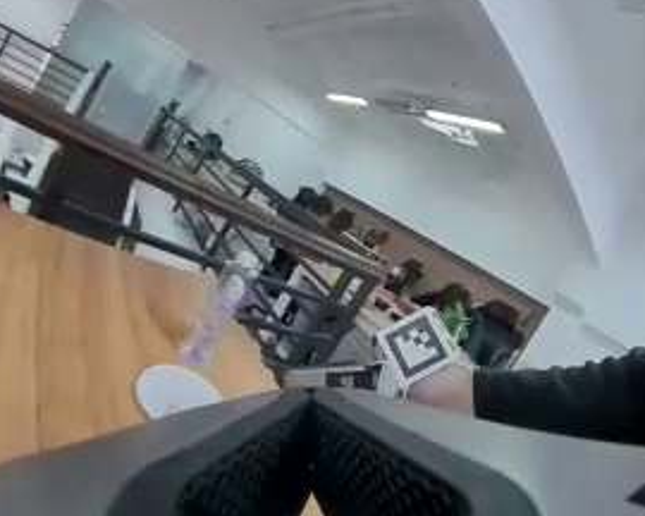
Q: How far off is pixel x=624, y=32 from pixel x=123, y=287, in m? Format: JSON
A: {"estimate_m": 2.507}
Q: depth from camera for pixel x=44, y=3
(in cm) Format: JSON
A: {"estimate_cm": 313.6}
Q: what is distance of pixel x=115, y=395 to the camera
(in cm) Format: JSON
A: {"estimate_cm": 46.1}
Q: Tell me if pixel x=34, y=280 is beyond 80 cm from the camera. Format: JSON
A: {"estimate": false}
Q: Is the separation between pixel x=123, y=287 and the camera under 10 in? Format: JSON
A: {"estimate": false}
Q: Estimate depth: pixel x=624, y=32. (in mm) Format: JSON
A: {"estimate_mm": 1413}
